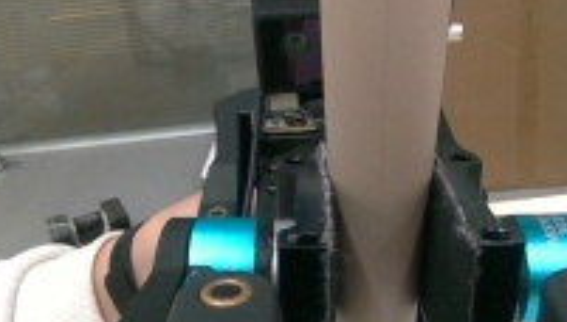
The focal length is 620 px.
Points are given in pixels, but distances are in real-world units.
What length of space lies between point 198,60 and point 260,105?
2606 mm

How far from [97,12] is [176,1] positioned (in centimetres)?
34.7

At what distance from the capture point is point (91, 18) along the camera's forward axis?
2685 millimetres

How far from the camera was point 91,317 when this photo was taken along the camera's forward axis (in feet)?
0.995

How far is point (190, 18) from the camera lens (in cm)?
267.3

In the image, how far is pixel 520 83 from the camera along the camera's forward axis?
1.727 meters

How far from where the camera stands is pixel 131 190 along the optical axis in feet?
8.041

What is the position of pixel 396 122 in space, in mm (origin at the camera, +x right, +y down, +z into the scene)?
(14, -5, 78)

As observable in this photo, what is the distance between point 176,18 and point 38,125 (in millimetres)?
845

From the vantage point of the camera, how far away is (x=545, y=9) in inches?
64.64

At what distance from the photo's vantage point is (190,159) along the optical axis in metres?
2.698

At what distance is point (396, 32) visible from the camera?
2.83 inches

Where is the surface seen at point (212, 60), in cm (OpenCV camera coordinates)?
(-30.8, -44.5, 275.2)

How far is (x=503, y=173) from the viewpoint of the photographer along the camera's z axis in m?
1.843

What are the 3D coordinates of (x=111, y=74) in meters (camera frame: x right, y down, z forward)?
(-0.766, -0.385, 2.790)
